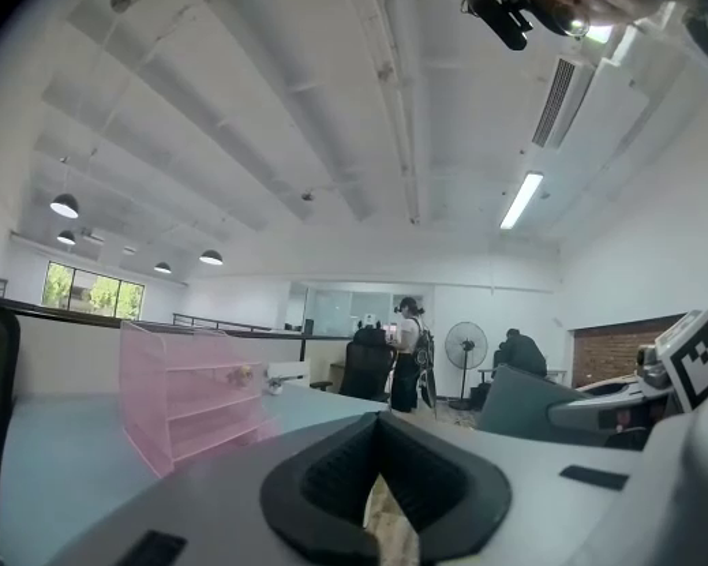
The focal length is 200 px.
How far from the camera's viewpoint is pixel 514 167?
212.7 centimetres

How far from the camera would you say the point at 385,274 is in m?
3.95

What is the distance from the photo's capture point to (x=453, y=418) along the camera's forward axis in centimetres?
231.4

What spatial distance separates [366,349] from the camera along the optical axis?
181.4 centimetres

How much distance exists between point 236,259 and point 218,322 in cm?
167.9

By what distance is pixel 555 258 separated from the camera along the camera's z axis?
2.95 m

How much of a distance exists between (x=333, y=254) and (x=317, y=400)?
372.4cm

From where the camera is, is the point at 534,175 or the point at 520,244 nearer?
the point at 534,175

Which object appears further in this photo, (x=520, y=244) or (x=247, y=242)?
(x=247, y=242)

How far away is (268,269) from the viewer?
4783 mm

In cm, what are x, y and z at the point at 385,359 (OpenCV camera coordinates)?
(26.5, 65.6, 167.4)

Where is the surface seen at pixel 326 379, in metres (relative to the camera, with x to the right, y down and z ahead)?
(-0.295, 0.993, 1.980)

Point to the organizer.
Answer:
(187, 398)

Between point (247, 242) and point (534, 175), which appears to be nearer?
point (534, 175)

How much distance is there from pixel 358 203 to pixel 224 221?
3221mm

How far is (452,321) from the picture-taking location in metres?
3.36

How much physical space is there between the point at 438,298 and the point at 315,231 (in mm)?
3012

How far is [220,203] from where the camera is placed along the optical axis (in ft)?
12.80
